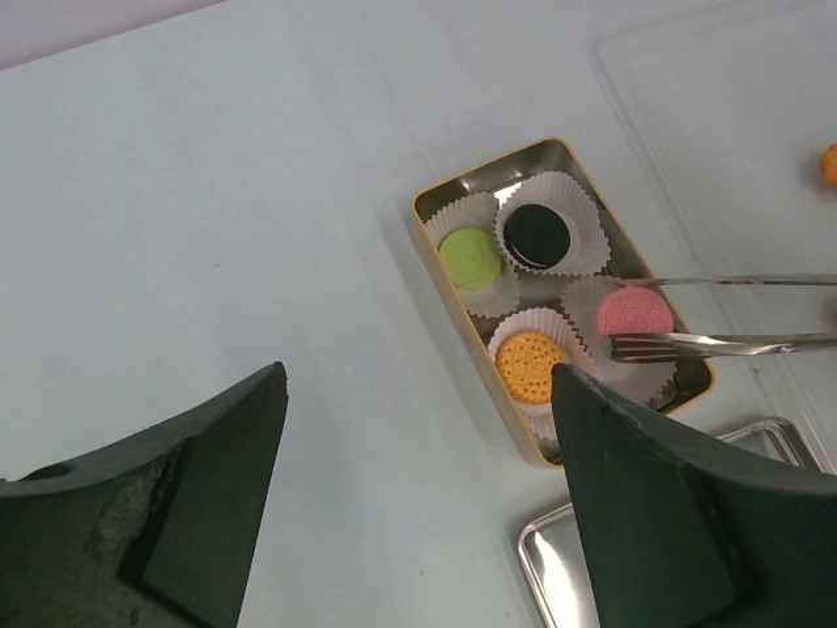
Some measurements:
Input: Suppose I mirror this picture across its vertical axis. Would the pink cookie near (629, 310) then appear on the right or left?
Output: Left.
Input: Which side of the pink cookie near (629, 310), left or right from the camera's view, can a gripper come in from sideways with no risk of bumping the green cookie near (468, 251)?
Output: Right.
